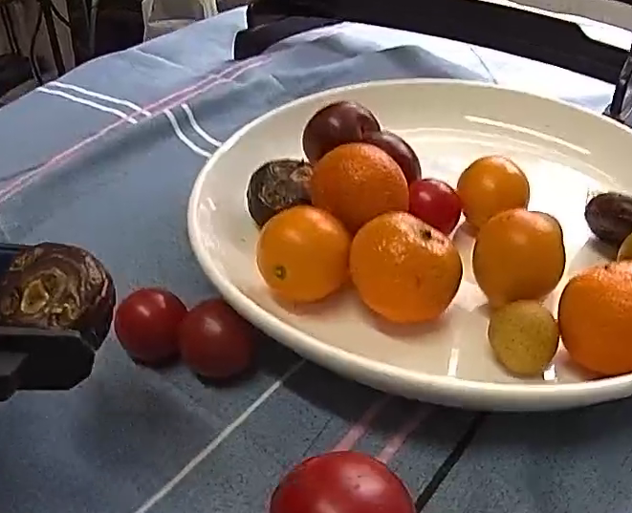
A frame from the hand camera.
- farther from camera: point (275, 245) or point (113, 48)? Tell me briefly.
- It's point (113, 48).
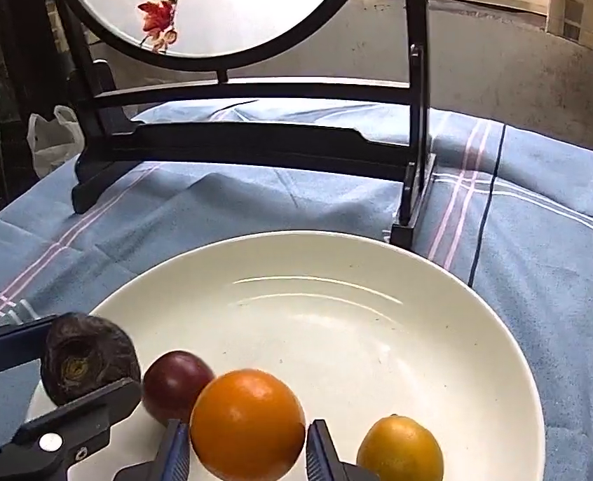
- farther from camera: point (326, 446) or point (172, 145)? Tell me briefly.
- It's point (172, 145).
